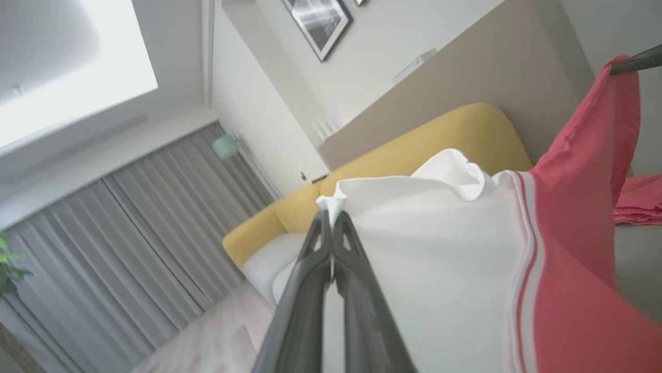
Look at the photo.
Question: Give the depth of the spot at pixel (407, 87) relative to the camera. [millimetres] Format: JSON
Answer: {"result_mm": 1102}

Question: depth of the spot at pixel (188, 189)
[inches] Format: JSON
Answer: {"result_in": 127.5}

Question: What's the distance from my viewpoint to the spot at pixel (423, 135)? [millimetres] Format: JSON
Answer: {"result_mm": 884}

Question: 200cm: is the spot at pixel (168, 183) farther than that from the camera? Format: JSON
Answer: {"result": true}

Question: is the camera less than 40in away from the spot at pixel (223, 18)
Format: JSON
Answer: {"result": false}

